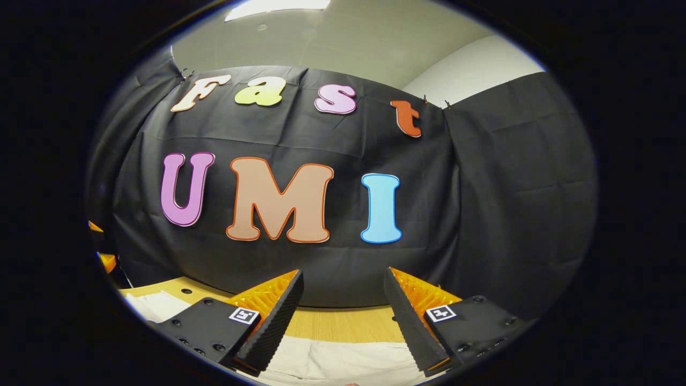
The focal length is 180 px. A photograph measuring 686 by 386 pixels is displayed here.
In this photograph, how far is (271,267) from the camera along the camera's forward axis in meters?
0.50

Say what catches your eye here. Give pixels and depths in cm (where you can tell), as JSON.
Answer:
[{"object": "booth wall", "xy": [482, 214], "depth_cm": 66.6}, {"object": "black cloth wall", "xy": [514, 203]}]

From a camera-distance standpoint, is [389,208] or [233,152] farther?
[389,208]

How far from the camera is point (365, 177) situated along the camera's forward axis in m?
0.65

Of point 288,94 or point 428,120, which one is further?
point 428,120

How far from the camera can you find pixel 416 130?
0.81 meters

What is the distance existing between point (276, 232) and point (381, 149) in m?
0.56

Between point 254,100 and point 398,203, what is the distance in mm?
827

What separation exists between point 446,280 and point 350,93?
123.1 centimetres

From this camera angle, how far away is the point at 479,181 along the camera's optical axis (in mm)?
717

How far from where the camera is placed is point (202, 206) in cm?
43.1

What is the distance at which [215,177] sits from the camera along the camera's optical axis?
465 millimetres

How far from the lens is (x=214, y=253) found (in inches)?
17.37

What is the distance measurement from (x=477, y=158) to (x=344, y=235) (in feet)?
2.87

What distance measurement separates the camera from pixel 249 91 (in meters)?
0.58

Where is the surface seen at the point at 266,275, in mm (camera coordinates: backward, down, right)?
(-495, 311, -271)

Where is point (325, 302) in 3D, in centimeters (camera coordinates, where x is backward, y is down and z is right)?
(-52.6, 44.7, -7.1)

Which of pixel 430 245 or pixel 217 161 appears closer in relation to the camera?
pixel 217 161
